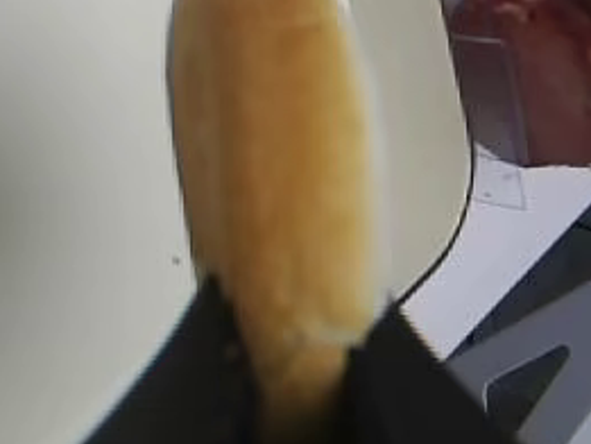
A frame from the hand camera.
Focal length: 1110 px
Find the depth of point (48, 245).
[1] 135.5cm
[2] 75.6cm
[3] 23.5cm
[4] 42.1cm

3

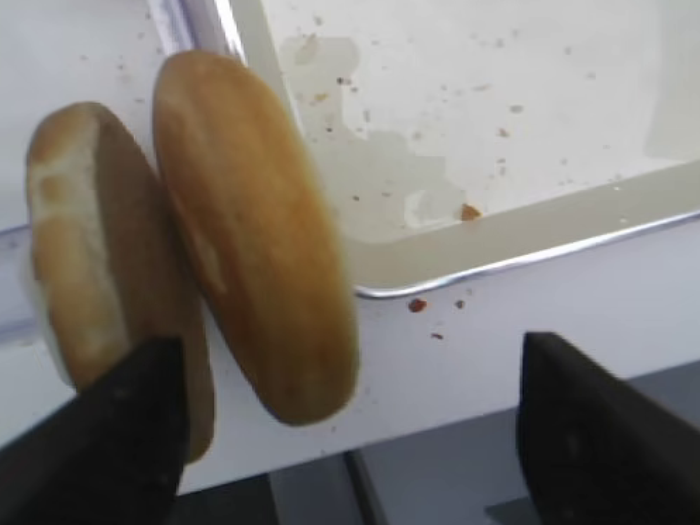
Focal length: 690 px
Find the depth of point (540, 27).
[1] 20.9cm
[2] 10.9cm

1

